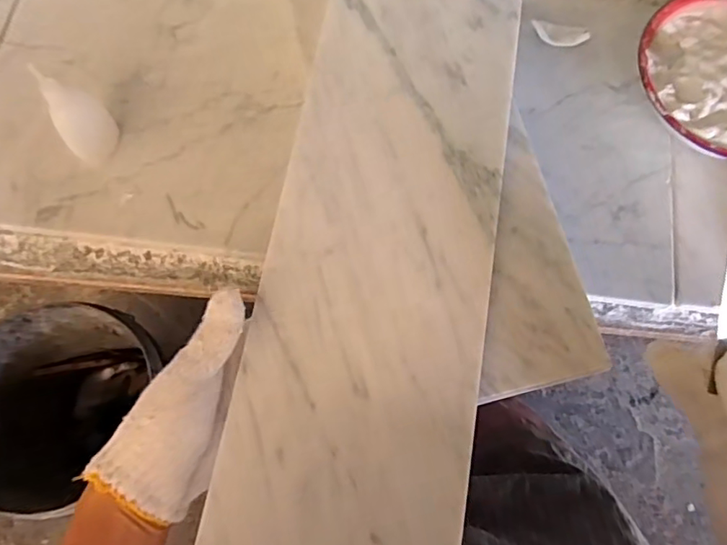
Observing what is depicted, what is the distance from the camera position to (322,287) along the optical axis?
36.7 centimetres

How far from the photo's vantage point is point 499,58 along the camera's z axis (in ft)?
1.394

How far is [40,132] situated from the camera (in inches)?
19.83

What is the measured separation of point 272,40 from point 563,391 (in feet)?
3.104

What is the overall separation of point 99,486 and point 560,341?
0.291 meters

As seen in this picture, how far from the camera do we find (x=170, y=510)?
328 mm

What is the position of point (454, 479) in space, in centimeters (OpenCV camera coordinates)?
(5.5, 12.5, 31.9)

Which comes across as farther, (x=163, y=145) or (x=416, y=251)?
(x=163, y=145)

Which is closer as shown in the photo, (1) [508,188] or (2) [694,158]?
(1) [508,188]

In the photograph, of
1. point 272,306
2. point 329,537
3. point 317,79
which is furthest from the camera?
point 317,79

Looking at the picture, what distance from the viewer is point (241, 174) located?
0.480 meters

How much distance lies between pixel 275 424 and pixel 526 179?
9.61 inches

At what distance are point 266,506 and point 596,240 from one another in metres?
0.324

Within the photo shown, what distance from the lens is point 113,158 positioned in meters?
0.490

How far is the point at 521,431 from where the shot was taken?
1.901ft

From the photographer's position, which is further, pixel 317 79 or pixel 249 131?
pixel 249 131

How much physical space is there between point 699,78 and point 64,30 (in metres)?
0.566

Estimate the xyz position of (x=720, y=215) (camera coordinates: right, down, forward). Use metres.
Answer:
(0.303, -0.048, 0.440)

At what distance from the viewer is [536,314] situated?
0.362 m

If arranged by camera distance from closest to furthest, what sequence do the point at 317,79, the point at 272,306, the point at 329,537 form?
the point at 329,537 < the point at 272,306 < the point at 317,79

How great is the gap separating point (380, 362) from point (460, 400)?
0.184 feet

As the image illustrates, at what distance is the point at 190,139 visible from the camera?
49.5cm

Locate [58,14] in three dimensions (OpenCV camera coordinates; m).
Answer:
(-0.283, -0.241, 0.552)
